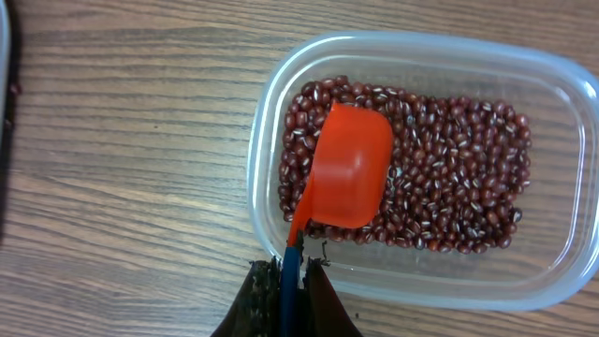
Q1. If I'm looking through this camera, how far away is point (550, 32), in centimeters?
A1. 20 cm

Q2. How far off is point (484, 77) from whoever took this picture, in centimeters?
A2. 15 cm

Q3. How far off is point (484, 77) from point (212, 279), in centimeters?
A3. 20 cm

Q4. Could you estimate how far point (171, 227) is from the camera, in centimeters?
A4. 21 cm

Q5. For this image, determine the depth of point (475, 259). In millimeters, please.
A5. 204 mm

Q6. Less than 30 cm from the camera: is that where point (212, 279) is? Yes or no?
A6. yes

